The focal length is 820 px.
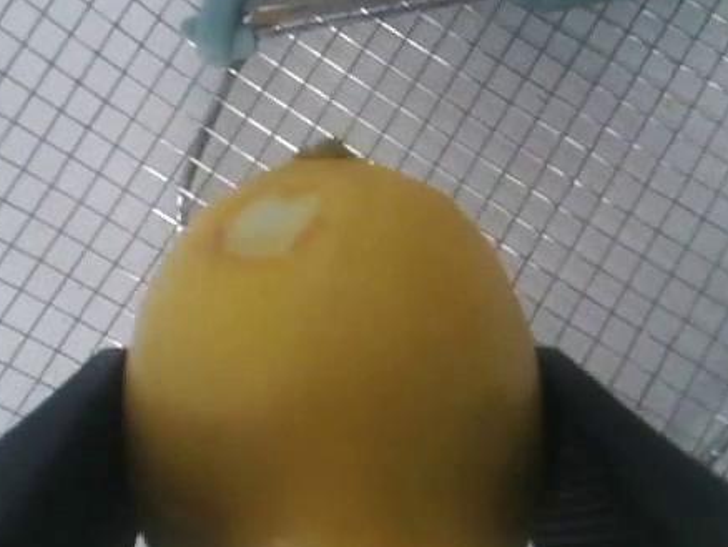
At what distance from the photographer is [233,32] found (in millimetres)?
152

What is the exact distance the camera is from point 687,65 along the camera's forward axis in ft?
0.565

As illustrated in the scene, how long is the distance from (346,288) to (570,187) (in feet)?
0.309

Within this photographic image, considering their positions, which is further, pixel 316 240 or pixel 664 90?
pixel 664 90

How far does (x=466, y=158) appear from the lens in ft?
0.557

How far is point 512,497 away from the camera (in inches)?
3.90

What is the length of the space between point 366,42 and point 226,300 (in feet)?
0.290

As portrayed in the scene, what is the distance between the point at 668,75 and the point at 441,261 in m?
0.100

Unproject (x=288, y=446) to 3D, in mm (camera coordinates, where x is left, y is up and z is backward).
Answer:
(8, -18, -89)

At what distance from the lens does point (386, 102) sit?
0.166 meters

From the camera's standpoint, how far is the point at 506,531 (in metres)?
0.099

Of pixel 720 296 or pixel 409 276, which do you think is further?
pixel 720 296

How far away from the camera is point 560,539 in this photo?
0.104 metres

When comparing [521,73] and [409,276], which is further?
[521,73]

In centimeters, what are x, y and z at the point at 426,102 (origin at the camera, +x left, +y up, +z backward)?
(-1.3, 3.5, -16.8)

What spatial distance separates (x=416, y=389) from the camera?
92mm

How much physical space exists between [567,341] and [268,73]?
0.083 meters

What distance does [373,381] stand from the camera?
0.091 m

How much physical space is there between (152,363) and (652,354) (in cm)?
11.6

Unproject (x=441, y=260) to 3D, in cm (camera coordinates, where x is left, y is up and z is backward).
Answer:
(-0.9, 0.2, -9.8)
